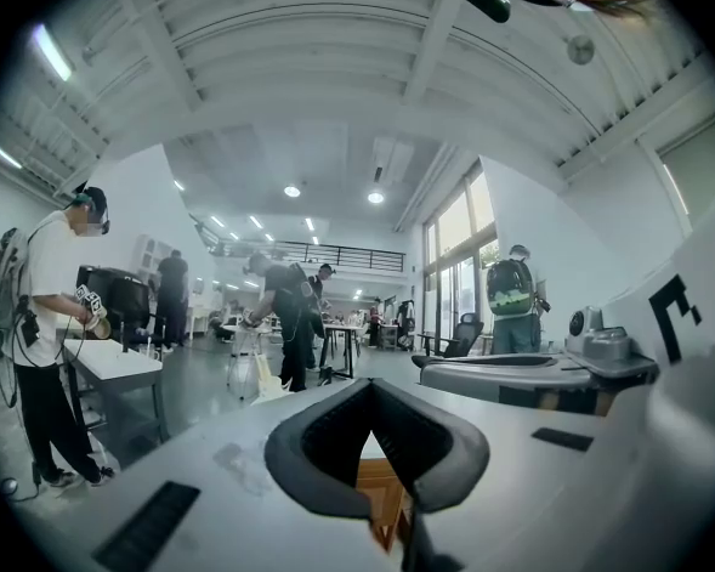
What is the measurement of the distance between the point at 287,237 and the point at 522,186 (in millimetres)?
7465

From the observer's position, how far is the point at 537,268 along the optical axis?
167.7 centimetres

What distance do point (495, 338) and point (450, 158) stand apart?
4.17 metres

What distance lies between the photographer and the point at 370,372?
2.84 m

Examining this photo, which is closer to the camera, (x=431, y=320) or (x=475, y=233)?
(x=475, y=233)

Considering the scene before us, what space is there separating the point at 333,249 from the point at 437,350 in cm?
504.3

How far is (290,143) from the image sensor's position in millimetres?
4556

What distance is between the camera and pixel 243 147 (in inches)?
180.40

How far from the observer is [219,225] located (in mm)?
7403

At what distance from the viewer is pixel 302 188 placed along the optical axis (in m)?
6.22

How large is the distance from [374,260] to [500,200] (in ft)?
16.24

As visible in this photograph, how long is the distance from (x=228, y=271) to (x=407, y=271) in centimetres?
680.8

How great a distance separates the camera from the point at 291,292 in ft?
5.53

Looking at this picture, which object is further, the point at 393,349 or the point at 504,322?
the point at 393,349

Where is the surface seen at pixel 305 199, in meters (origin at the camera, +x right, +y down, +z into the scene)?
(-2.039, -3.342, 6.676)

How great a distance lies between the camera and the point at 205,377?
1697 mm

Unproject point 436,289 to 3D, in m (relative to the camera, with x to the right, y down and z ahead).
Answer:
(2.225, 0.097, 4.914)

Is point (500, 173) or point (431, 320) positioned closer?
point (500, 173)

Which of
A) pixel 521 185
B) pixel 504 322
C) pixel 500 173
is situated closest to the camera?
pixel 504 322

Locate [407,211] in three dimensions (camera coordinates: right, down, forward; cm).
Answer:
(166.3, -252.2, 585.1)

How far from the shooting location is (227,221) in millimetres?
7526

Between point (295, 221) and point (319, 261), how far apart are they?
2.26 metres

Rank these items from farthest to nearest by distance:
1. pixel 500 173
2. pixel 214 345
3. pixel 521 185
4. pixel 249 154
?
pixel 249 154 > pixel 214 345 > pixel 500 173 > pixel 521 185
